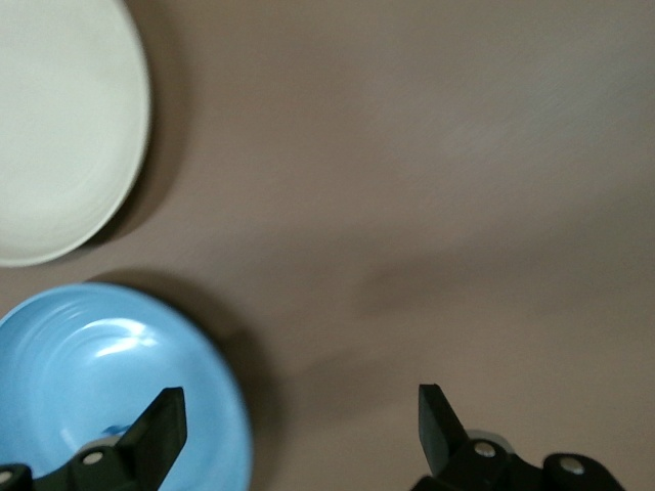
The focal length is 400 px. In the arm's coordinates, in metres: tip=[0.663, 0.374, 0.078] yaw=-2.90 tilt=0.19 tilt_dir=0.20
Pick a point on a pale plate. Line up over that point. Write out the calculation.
Pale plate: pixel (74, 72)
Where the gripper would land: (332, 337)
Gap right in the image: about -0.152 m
Gap up in the image: about 0.157 m
Image right, in the arm's axes = (cos(yaw), sin(yaw)) = (cos(-2.90), sin(-2.90)) = (-0.971, -0.239)
Image up, in the arm's axes = (-sin(yaw), cos(yaw)) = (0.239, -0.971)
Move = gap right * image right + gap up * image up = -0.152 * (-0.971, -0.239) + 0.157 * (0.239, -0.971) = (0.185, -0.116) m
New position = tip + move = (0.663, 0.374) + (0.185, -0.116) = (0.848, 0.258) m
Distance to move = sqrt(0.185^2 + (-0.116)^2) = 0.218 m
Lined up to begin with (within 0.02 m)? 0.218 >= 0.02, so no
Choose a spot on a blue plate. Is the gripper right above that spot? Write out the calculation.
Blue plate: pixel (92, 350)
Where the gripper would land: (332, 337)
Gap right in the image: about -0.161 m
Gap up in the image: about -0.017 m
Image right, in the arm's axes = (cos(yaw), sin(yaw)) = (cos(-2.90), sin(-2.90)) = (-0.971, -0.239)
Image up, in the arm's axes = (-sin(yaw), cos(yaw)) = (0.239, -0.971)
Move = gap right * image right + gap up * image up = -0.161 * (-0.971, -0.239) + (-0.017) * (0.239, -0.971) = (0.152, 0.055) m
New position = tip + move = (0.663, 0.374) + (0.152, 0.055) = (0.815, 0.429) m
Distance to move = sqrt(0.152^2 + 0.055^2) = 0.162 m
Lined up (within 0.02 m)? 0.162 >= 0.02, so no
